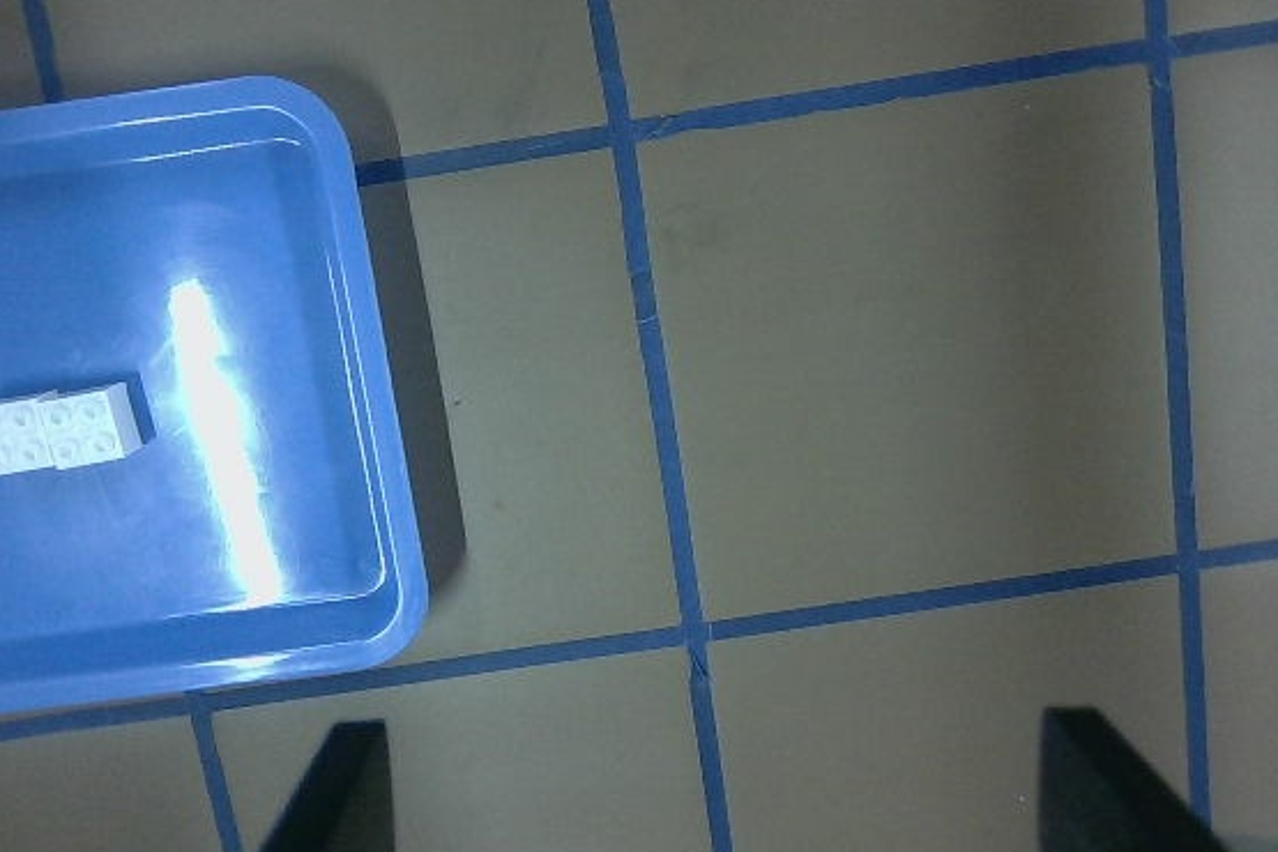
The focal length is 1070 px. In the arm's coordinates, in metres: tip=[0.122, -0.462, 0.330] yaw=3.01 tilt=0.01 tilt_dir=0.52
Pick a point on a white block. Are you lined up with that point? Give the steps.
White block: at (88, 427)
Going straight down, the gripper lands at: (661, 392)
Offset right in the picture ~ -0.256 m
Offset up in the picture ~ -0.007 m
Picture right, in the arm's axes = (cos(yaw), sin(yaw)) = (cos(3.01), sin(3.01)) = (-0.991, 0.131)
Picture up, in the arm's axes = (-sin(yaw), cos(yaw)) = (-0.131, -0.991)
Move = offset right * picture right + offset up * picture up = -0.256 * (-0.991, 0.131) + (-0.007) * (-0.131, -0.991) = (0.255, -0.027) m
Target = tip + move = (0.122, -0.462) + (0.255, -0.027) = (0.377, -0.489) m
Distance to move = sqrt(0.255**2 + (-0.027)**2) = 0.256 m
Lined up (within 0.02 m)? 0.256 >= 0.02, so no
